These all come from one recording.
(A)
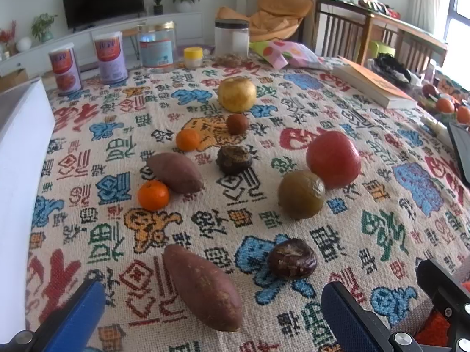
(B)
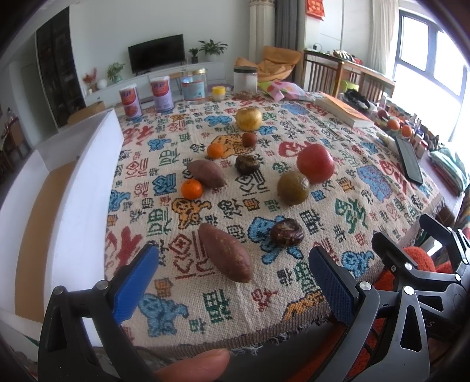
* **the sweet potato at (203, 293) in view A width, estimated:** 3.7 centimeters
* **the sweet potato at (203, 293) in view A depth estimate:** 17.7 centimeters
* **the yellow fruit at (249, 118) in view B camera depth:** 38.7 centimeters
